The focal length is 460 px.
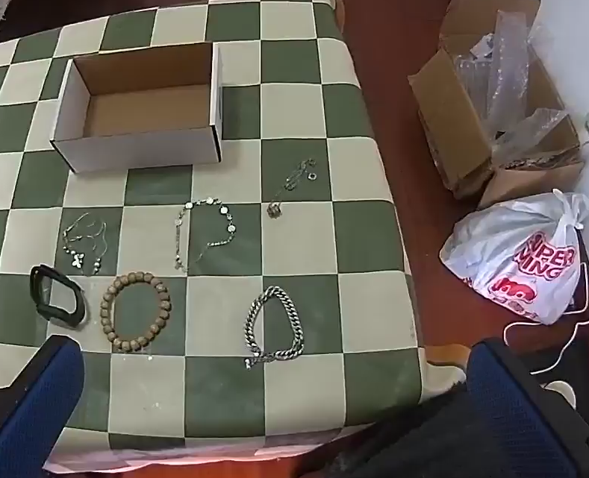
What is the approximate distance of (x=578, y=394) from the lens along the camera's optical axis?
0.78 m

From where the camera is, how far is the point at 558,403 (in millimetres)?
77

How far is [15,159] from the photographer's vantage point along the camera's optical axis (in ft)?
1.57

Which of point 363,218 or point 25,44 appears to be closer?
point 363,218

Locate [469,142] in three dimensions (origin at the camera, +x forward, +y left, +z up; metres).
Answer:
(0.815, -0.334, 0.179)

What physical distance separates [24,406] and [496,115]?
102.9 cm

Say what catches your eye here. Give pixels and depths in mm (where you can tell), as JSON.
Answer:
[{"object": "heavy silver link bracelet", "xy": [275, 326]}, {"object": "white plastic bag", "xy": [525, 261], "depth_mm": 734}, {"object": "brown carton", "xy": [487, 119]}]

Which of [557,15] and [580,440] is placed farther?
[557,15]

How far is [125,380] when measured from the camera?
399 mm

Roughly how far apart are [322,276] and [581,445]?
1.247ft

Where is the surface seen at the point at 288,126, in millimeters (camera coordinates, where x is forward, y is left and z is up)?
(504, 6, 125)

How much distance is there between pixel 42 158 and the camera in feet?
1.57

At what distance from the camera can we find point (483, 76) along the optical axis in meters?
0.92

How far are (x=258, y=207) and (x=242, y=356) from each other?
5.95 inches

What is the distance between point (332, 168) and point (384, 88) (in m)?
0.67

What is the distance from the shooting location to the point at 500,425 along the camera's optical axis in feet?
0.29

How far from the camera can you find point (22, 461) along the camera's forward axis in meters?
0.07

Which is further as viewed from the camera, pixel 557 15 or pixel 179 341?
pixel 557 15
